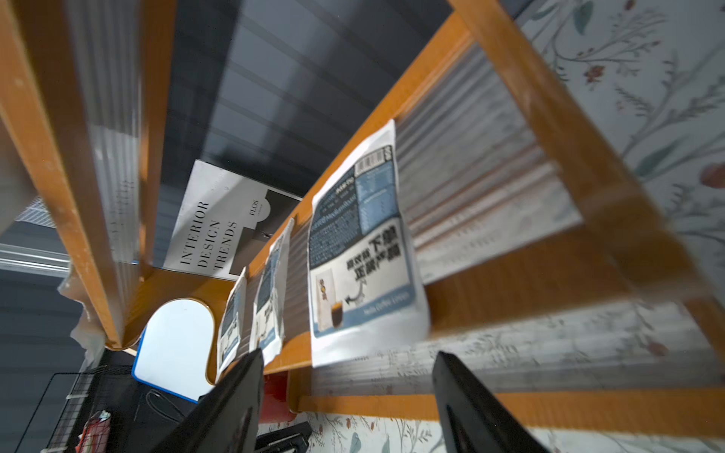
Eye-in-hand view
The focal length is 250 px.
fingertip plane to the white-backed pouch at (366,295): 4.1 centimetres
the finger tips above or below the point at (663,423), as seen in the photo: above
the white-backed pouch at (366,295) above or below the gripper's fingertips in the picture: above
